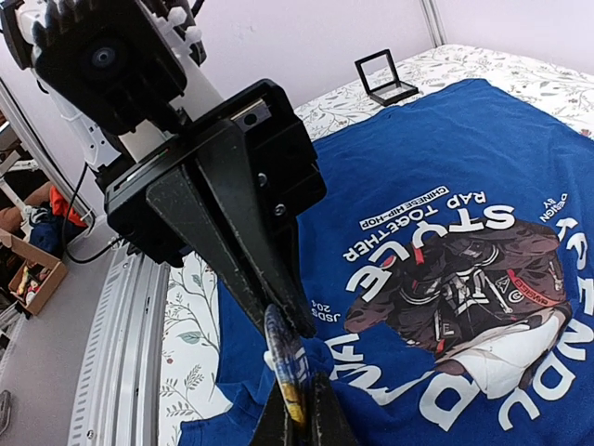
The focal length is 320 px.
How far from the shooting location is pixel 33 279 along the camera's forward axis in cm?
52.1

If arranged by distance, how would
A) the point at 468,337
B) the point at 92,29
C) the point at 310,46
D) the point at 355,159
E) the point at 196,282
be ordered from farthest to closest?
1. the point at 310,46
2. the point at 355,159
3. the point at 196,282
4. the point at 468,337
5. the point at 92,29

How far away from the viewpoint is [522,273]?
18.7 cm

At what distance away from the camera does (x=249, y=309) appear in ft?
0.317

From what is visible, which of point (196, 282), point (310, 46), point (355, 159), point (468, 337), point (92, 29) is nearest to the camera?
point (92, 29)

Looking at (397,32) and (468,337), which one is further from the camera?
(397,32)

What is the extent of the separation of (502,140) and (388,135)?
155 mm

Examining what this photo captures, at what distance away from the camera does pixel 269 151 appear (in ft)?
0.468

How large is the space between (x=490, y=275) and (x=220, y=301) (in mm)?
242

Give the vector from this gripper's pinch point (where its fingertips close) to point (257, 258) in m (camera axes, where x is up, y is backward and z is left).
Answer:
(0.040, -0.009, 0.015)

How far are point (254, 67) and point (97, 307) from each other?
1.872 ft

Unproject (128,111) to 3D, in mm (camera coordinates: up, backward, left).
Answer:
(37, -91, 57)

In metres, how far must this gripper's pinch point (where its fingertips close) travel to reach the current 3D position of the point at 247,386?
0.145

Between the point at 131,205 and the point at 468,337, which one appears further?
the point at 468,337

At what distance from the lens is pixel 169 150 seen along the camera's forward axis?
13.0 centimetres

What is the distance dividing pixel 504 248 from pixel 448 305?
6.6 cm

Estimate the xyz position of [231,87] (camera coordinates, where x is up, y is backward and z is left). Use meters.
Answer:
(0.299, -0.657, 0.150)

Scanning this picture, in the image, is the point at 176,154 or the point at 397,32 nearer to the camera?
the point at 176,154

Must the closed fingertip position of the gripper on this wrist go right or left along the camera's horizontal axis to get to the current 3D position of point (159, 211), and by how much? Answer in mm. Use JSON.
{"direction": "left", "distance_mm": 54}

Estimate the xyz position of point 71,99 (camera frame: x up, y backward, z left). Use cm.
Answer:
(3.7, -7.5, 6.9)

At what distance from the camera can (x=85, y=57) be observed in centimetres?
6.6

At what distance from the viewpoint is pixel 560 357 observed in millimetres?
132

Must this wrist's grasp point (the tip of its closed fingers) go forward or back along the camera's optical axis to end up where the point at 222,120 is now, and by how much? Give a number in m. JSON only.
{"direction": "forward", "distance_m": 0.035}

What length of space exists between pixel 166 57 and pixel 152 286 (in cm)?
35.6

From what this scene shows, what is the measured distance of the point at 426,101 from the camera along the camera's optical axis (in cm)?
43.3

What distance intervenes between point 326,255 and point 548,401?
0.216 metres

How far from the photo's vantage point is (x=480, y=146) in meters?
0.307
